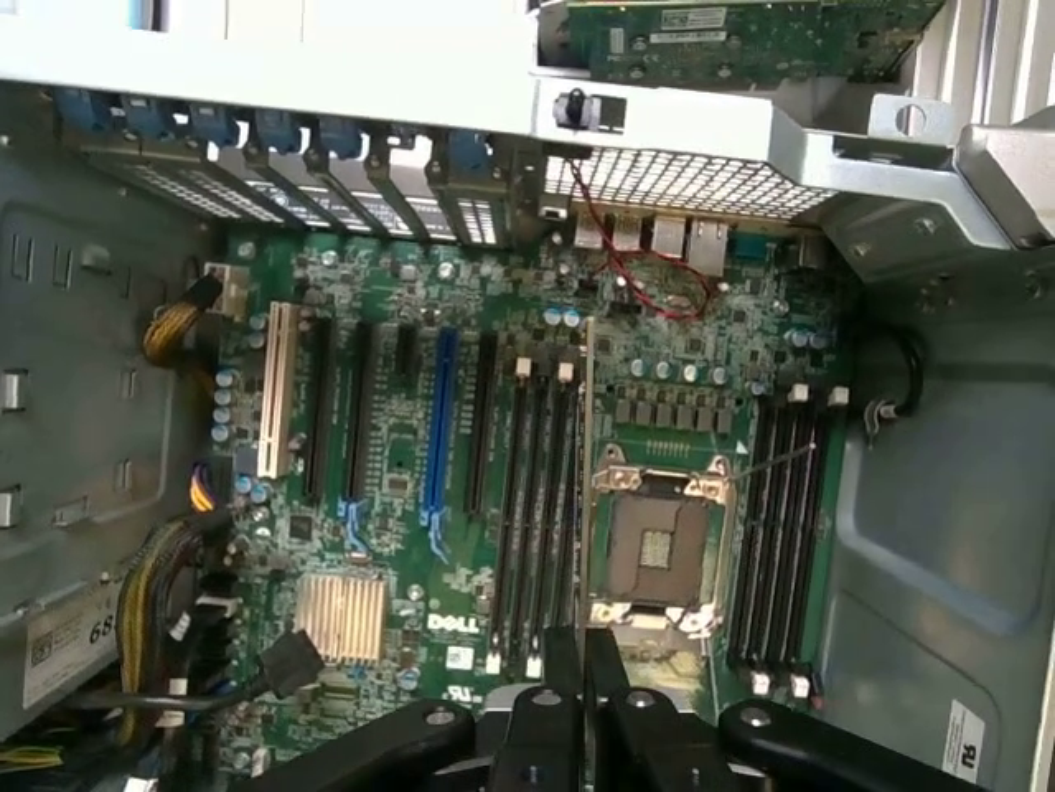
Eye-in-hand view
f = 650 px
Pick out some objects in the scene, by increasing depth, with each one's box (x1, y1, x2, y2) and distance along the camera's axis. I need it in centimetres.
- black yellow cable bundle: [117, 508, 231, 746], 25.1 cm
- black yellow cable bundle: [142, 274, 223, 368], 26.0 cm
- green circuit board: [567, 0, 945, 91], 28.0 cm
- white expansion slot: [257, 302, 300, 478], 31.2 cm
- black RAM slot: [303, 318, 338, 503], 31.9 cm
- black RAM slot: [345, 322, 377, 503], 31.9 cm
- blue expansion slot: [420, 328, 458, 563], 32.1 cm
- black RAM slot: [465, 333, 498, 516], 32.4 cm
- green circuit board: [213, 233, 847, 774], 32.5 cm
- thin red wire: [565, 160, 712, 320], 32.6 cm
- black RAM slot: [490, 380, 528, 648], 32.9 cm
- gold heatsink: [295, 574, 387, 663], 32.9 cm
- black RAM slot: [511, 378, 549, 662], 33.3 cm
- black RAM slot: [549, 386, 580, 627], 33.3 cm
- black RAM slot: [788, 406, 834, 667], 33.3 cm
- black RAM slot: [747, 408, 798, 668], 33.3 cm
- black RAM slot: [528, 384, 574, 642], 33.4 cm
- black RAM slot: [762, 408, 814, 668], 33.5 cm
- black RAM slot: [727, 401, 776, 667], 33.7 cm

